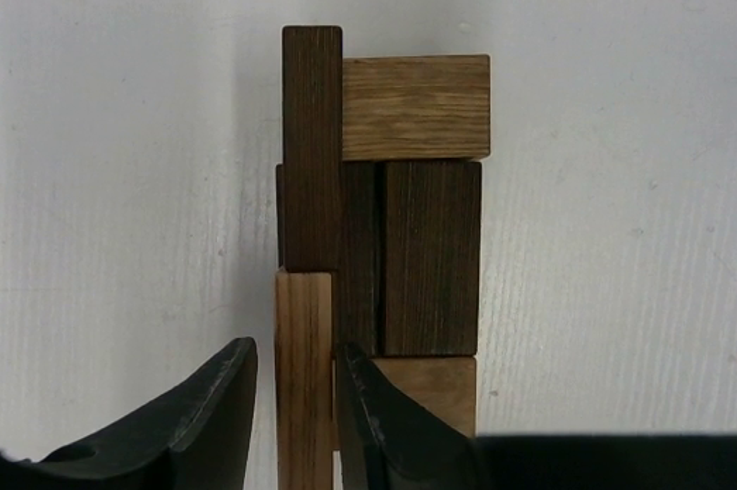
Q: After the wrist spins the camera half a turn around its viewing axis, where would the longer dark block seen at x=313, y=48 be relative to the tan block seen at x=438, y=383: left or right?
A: Right.
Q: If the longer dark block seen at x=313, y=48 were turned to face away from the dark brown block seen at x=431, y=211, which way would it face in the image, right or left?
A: Left.
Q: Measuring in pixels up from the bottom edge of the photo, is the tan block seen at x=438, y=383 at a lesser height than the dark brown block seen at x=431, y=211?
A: Yes.
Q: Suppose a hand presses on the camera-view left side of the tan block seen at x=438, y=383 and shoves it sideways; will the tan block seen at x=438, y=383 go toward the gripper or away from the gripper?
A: Away from the gripper.
